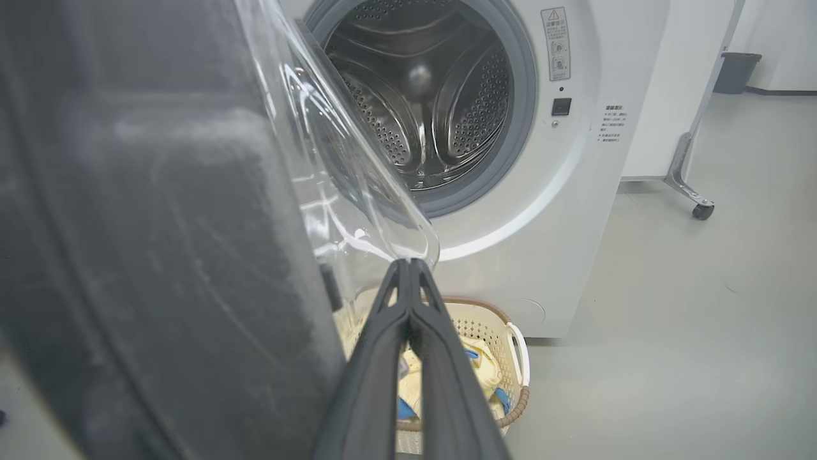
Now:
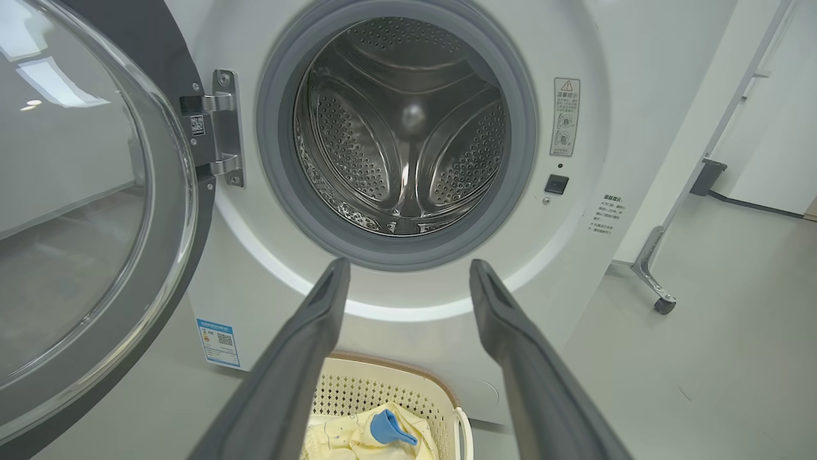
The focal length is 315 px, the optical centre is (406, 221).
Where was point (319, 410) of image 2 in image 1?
hidden
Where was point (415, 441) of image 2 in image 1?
[476, 354]
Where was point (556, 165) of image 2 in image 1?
[558, 89]
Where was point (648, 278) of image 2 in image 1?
[683, 187]
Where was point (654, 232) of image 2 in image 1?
[682, 140]
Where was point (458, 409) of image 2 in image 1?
[509, 324]
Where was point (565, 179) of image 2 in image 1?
[568, 100]
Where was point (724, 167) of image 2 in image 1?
[758, 58]
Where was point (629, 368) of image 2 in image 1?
[670, 275]
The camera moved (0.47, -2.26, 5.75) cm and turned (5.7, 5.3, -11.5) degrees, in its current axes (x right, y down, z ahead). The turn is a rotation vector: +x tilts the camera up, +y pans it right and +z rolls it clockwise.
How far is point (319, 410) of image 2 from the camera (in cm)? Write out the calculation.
Match in image 1: hidden, so can't triangulate
Depth ≈ 50.0 cm
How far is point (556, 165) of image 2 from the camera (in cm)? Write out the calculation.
Match in image 1: (558, 89)
Lens distortion: small
With the camera's turn undone = (558, 89) rotated by (-5.7, -5.3, 11.5) degrees = (538, 156)
Shift in x = 538 - 556 = -18 px
Pixels from centre = 538 - 406 = 132 px
Depth = (focal length * move right - pixels from centre * move ahead) / shift = (315 * 0.47 - 132 * 5.75) / (-18) = (148.05 - 759) / (-18) = -610.95 / (-18) = 33.9 cm
